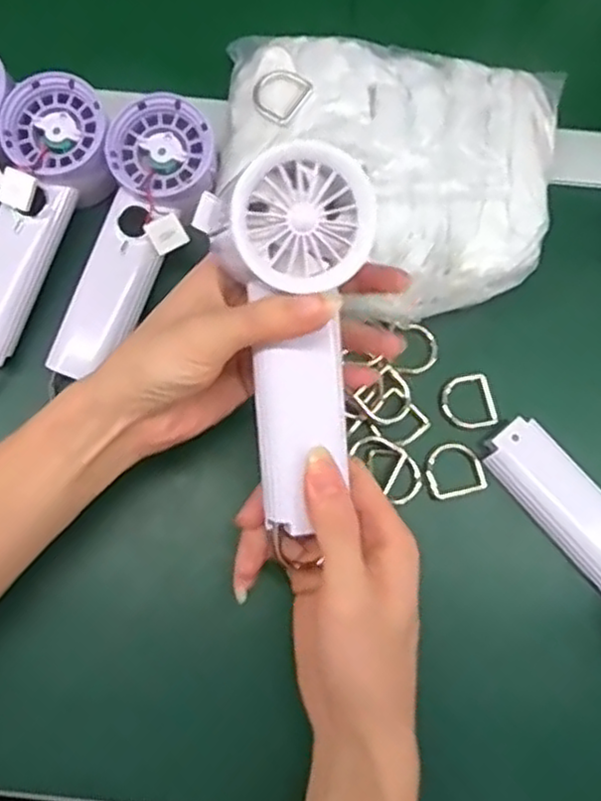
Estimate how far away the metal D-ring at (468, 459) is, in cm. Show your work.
Opposite edges: (424, 478), (481, 462)
Actual span ~ 3.5 cm
Apparent span = sqrt((481 - 424)**2 + (478 - 462)**2) = 59 px
Focal length ~ 710 px
Depth = focal length * actual span / apparent span = 710 * 3.5 / 59 = 42.1 cm
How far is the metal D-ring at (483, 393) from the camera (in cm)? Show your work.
Opposite edges: (439, 401), (495, 401)
Actual span ~ 3.4 cm
Apparent span = 495 - 439 = 56 px
Depth = focal length * actual span / apparent span = 710 * 3.4 / 56 = 43.1 cm
